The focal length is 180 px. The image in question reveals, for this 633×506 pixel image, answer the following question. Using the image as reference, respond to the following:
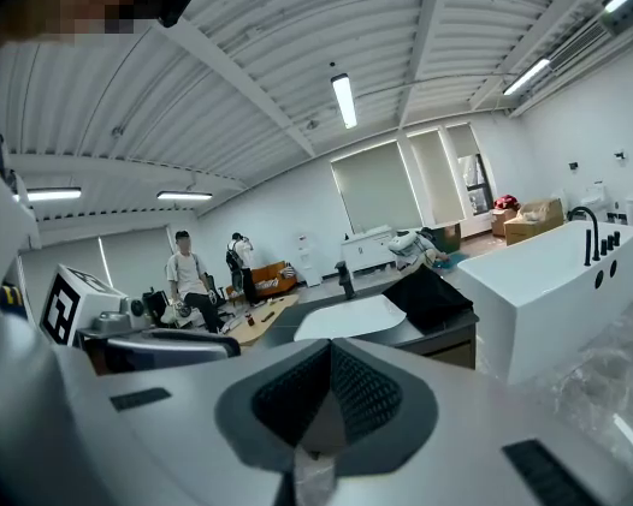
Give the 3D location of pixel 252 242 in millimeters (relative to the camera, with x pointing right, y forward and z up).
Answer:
(-1686, 4620, 279)

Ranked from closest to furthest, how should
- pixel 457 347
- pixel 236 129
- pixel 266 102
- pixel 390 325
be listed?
pixel 457 347 → pixel 390 325 → pixel 266 102 → pixel 236 129

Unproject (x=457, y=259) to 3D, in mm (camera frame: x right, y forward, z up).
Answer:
(2460, 2612, -116)

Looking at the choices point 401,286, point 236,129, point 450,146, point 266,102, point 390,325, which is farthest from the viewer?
point 450,146

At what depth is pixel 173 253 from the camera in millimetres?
4199

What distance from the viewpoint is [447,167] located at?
324.1cm

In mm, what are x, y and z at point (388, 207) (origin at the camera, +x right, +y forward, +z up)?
(1589, 3754, 1026)

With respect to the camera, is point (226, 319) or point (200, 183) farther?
point (226, 319)

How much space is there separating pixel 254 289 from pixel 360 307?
3.730 m

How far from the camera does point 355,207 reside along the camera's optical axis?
12.906 feet

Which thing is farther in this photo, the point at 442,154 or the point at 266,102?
the point at 442,154

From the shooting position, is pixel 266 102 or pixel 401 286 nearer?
pixel 401 286

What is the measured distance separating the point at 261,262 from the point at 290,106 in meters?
3.572

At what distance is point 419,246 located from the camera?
7.228ft

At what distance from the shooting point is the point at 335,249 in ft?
13.675

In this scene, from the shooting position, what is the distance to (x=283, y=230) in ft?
14.364

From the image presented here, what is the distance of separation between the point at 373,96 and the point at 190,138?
282.4 cm

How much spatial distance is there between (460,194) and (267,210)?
4.615 meters

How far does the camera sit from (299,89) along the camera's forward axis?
5.955 feet

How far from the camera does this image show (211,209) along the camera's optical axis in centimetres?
478.8

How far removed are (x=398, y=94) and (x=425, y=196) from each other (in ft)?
7.080

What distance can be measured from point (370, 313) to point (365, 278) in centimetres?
280.0

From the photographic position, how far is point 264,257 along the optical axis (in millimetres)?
4605
